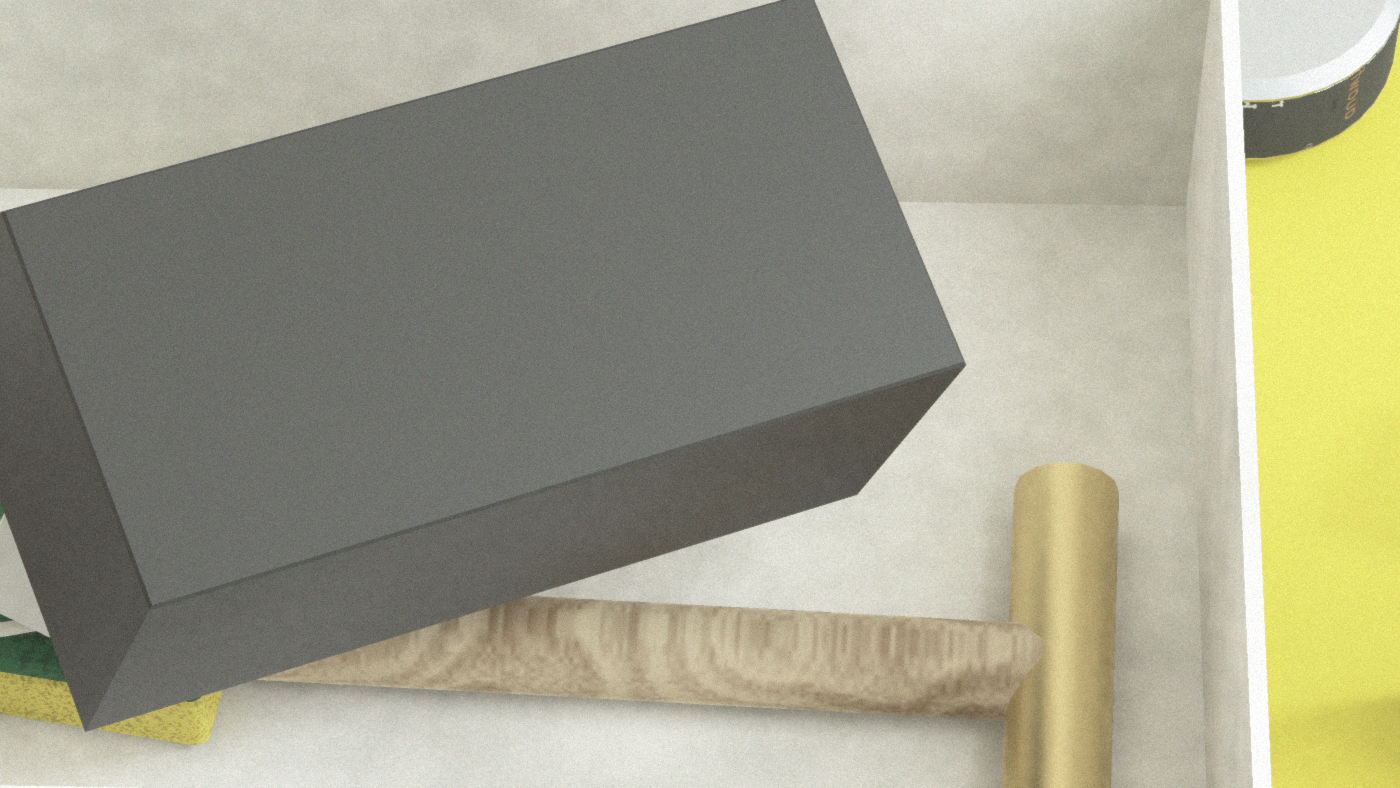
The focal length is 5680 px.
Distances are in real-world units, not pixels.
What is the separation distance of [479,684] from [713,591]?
70 millimetres

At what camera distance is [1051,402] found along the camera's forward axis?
1.487 m

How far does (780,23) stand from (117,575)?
21.1 centimetres

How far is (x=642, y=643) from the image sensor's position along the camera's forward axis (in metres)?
1.417

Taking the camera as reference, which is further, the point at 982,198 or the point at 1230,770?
the point at 982,198

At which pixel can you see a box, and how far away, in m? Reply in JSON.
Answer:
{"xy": [452, 355], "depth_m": 1.295}

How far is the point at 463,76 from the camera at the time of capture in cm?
148.1

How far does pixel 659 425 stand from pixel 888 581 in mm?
170

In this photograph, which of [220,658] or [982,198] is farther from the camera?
[982,198]

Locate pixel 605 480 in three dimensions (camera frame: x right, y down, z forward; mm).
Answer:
(-22, 20, 1301)

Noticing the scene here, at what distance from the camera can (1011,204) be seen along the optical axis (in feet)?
4.997

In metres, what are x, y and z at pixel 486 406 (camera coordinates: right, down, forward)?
(-0.049, 0.003, 1.293)

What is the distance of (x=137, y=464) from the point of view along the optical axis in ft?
4.154

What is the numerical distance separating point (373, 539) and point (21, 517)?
0.354 ft

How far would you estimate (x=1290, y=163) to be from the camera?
5.034ft

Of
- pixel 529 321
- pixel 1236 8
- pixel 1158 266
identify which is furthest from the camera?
pixel 1158 266

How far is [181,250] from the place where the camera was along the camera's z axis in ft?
4.222

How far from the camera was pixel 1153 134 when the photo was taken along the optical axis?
1.496 meters
